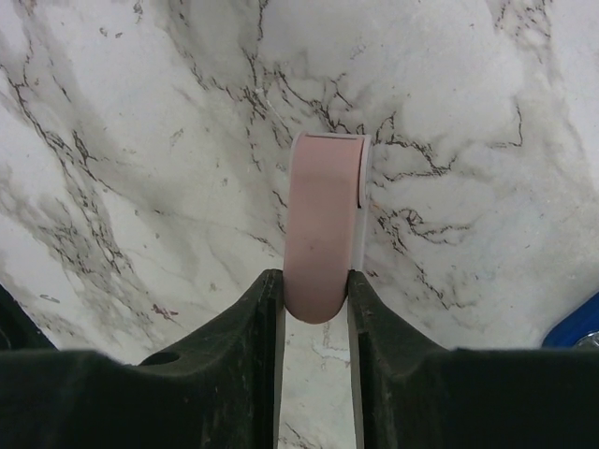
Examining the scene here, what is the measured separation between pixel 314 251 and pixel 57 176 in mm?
148

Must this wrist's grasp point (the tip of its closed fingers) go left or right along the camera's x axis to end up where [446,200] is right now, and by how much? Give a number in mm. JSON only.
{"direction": "right", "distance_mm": 51}

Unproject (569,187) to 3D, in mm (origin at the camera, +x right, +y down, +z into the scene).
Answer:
(98, -13, 139)

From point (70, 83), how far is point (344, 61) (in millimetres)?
129

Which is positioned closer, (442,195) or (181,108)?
(442,195)

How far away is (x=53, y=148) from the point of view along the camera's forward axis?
0.21m

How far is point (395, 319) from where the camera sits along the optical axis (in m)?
0.09

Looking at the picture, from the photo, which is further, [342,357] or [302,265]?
[342,357]

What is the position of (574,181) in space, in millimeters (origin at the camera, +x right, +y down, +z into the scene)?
(99, -16, 138)

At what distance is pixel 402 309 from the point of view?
16.9cm

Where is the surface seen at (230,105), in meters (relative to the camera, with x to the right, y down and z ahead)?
(-0.028, -0.050, 0.172)

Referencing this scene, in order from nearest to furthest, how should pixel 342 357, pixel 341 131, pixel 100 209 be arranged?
1. pixel 341 131
2. pixel 342 357
3. pixel 100 209

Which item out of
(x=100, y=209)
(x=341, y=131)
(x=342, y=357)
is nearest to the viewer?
(x=341, y=131)

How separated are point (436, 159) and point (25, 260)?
8.61 inches

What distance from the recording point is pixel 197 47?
0.561 feet

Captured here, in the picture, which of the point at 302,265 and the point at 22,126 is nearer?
the point at 302,265

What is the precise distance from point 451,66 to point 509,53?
0.02 metres

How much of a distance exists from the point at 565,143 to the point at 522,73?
2.9 centimetres

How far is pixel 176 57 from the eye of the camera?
17.5 centimetres

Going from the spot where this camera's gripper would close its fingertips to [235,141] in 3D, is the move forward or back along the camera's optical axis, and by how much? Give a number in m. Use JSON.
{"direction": "forward", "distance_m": 0.026}

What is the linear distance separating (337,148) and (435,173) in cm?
4.4

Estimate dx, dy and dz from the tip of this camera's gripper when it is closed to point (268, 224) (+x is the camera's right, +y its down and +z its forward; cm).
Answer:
(-2.0, -2.0, 3.0)

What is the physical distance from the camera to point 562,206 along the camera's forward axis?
0.14 m

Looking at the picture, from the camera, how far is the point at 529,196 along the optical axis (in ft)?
0.47

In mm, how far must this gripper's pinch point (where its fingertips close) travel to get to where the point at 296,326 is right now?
47

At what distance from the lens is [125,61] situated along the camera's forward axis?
0.18 metres

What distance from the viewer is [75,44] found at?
0.619 ft
